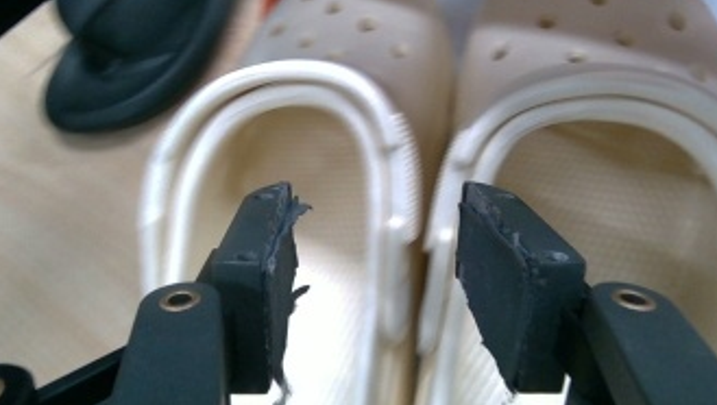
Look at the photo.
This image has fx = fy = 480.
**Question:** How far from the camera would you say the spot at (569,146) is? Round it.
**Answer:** about 7 inches

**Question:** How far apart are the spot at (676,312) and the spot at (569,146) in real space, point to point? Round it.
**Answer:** about 5 inches

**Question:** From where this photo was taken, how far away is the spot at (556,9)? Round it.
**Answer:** about 7 inches

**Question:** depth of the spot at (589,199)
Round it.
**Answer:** about 7 inches

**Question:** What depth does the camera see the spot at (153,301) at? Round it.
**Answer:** about 3 inches

